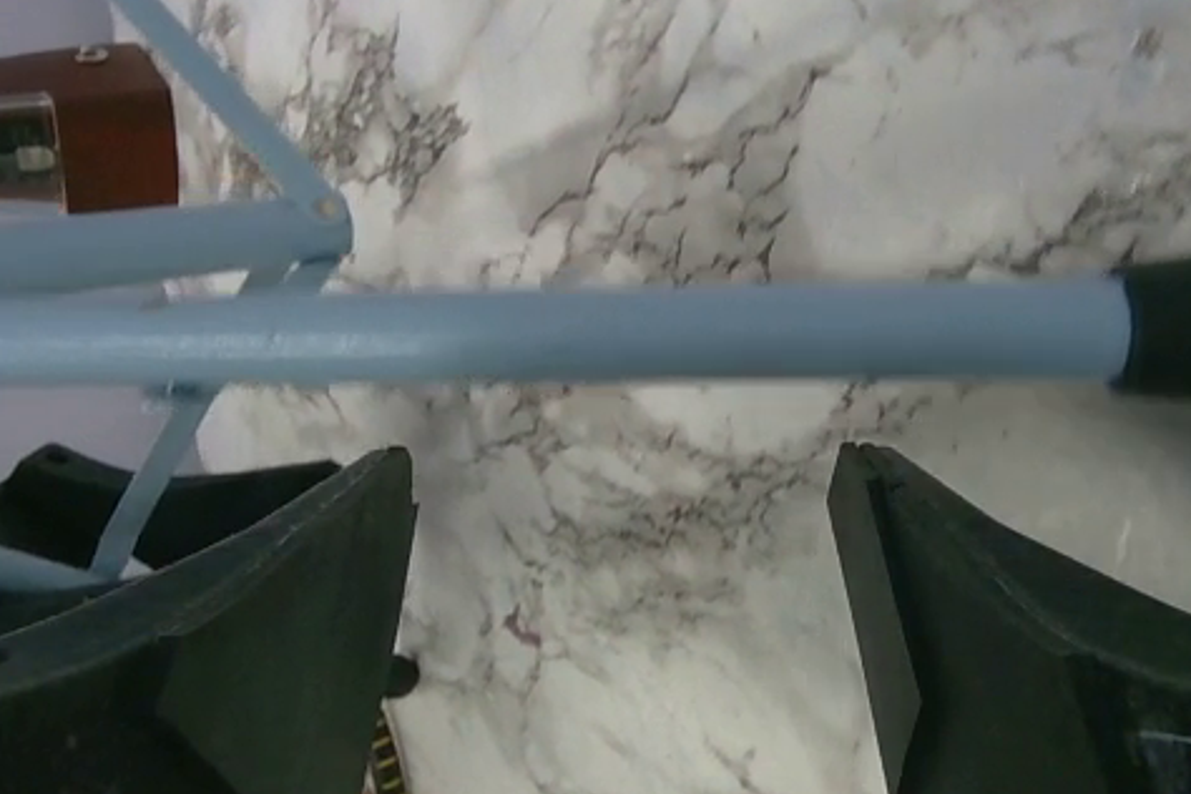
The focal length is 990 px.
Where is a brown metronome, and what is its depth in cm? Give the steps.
Pixel: (71, 126)
Edge pixels: (17, 56), (17, 197)
Size in the image = 197 - 56 = 141 px
Real size: about 8.7 cm
Depth = focal length * real size / size in the image = 990 * 8.7 / 141 = 61.1 cm
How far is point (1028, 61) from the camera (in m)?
0.15
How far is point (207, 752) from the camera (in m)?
0.08
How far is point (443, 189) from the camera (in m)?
0.33
